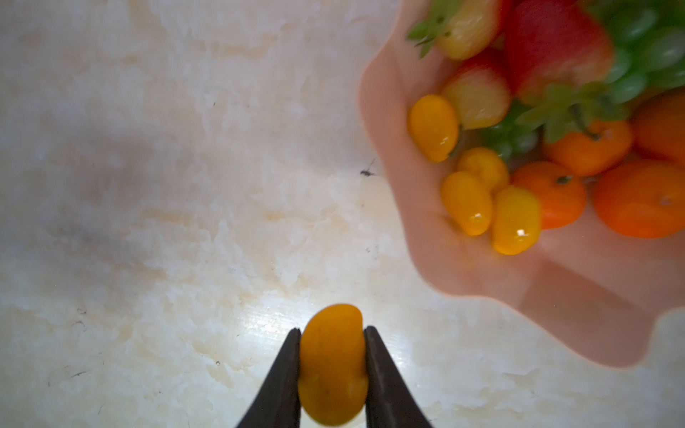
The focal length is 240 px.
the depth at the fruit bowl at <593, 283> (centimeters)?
14.6 cm
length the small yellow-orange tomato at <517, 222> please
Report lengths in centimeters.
3.8 cm
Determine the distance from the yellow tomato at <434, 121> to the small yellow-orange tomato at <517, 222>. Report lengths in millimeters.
74 mm
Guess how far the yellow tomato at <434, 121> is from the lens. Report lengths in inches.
5.8 in
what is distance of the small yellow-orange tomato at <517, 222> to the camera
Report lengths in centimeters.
14.1 cm
